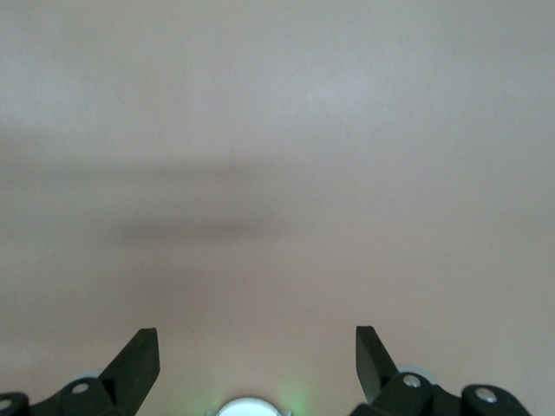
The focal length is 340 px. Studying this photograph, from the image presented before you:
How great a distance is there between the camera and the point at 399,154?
584mm

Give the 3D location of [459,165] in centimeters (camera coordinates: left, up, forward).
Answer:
(-31.7, 7.8, 58.9)

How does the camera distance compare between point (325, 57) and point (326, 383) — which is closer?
point (325, 57)

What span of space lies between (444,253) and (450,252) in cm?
1.1

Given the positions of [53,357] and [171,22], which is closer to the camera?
[171,22]

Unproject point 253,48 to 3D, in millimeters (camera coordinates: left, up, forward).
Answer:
(42, 261, 540)

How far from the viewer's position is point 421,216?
61.2 cm

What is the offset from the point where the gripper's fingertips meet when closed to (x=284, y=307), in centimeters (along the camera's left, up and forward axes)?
(-1.9, -13.2, 49.3)

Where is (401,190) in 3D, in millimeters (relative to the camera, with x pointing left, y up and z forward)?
(-219, 34, 600)

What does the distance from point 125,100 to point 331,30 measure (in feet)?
1.174

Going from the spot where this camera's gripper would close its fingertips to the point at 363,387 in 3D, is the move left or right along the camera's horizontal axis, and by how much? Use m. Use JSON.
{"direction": "right", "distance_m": 0.045}

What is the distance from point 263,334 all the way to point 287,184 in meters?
0.308

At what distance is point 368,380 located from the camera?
12.8 centimetres

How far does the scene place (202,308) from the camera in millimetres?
654

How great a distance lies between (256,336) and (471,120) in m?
0.562

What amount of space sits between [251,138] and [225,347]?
41.7cm

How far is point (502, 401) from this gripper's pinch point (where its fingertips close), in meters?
0.102

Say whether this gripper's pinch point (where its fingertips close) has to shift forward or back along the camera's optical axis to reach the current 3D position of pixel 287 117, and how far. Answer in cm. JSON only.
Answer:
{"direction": "forward", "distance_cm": 40.6}

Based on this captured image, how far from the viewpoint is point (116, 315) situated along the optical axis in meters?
0.654

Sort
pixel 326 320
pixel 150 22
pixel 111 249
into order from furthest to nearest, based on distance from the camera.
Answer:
1. pixel 326 320
2. pixel 111 249
3. pixel 150 22

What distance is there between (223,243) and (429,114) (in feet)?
1.401

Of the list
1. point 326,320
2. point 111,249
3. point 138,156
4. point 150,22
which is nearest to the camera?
point 150,22

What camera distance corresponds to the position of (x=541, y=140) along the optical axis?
1.896ft

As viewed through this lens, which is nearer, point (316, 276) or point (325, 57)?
point (325, 57)

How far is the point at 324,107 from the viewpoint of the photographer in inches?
22.26

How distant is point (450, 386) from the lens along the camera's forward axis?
0.705m

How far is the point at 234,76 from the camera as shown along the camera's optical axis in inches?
21.74
